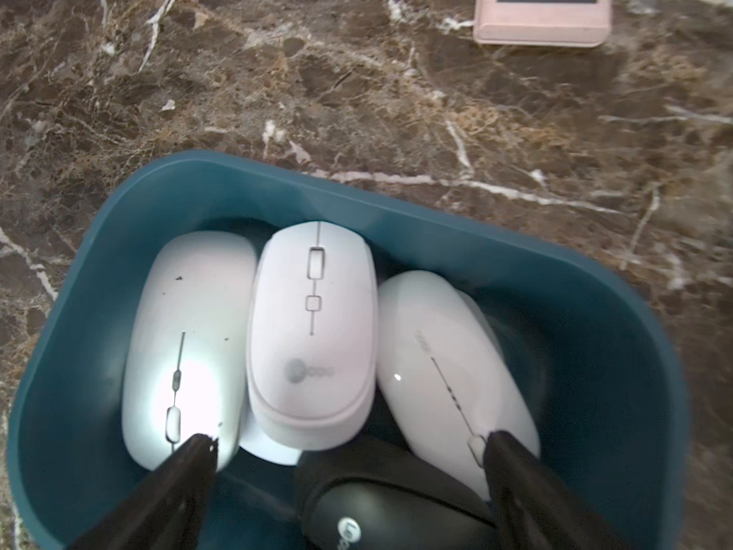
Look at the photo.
Compute the depth of the spot at (x=455, y=384) in camera coordinates.
5.8 inches
Please tell me the depth of the spot at (x=163, y=123) as seen from the camera.
8.8 inches
Please tell me the depth of the spot at (x=318, y=255) as seen from the camera.
5.7 inches
From where the camera stands, is the spot at (x=230, y=404) or the spot at (x=695, y=59) closer?
The spot at (x=230, y=404)
What is the distance between the camera and the spot at (x=373, y=236)?
6.1 inches
Measure the straight-line distance from the spot at (x=230, y=404) to the spot at (x=704, y=520).
9.2 inches
Need depth of the spot at (x=704, y=520) from the camera.
6.3 inches
